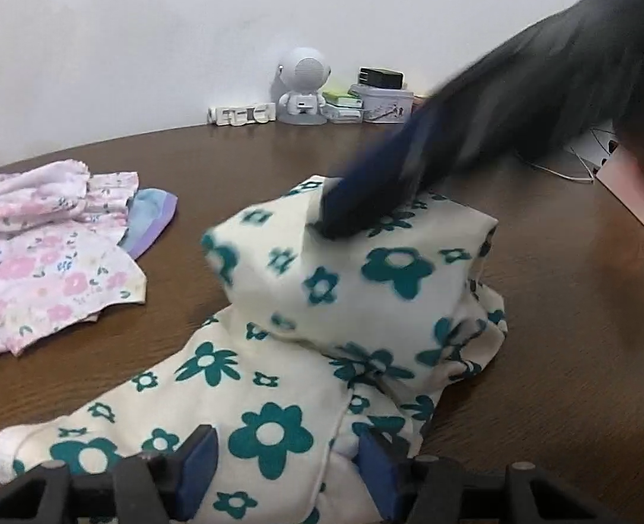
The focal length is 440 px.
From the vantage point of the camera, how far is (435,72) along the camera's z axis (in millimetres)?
868

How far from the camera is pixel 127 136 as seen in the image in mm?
647

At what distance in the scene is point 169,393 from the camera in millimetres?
168

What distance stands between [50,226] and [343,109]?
56.8cm

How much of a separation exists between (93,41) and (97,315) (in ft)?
1.80

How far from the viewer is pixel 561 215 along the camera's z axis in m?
0.48

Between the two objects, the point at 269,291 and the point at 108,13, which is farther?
the point at 108,13

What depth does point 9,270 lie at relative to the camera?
0.775 ft

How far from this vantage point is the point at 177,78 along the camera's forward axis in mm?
661

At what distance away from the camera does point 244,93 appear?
28.56 inches

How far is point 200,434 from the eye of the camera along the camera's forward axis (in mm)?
127

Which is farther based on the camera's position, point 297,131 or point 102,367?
point 297,131

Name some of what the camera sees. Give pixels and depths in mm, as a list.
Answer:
- brown table (586, 368): 244 mm

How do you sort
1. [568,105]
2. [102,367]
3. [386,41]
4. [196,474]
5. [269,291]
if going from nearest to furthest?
[568,105]
[196,474]
[269,291]
[102,367]
[386,41]

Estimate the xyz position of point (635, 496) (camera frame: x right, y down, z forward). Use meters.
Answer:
(0.166, 0.110, 0.160)

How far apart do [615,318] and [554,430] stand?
6.25 inches

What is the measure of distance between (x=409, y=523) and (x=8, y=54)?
764 millimetres

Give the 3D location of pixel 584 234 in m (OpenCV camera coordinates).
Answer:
(0.299, -0.043, 0.441)
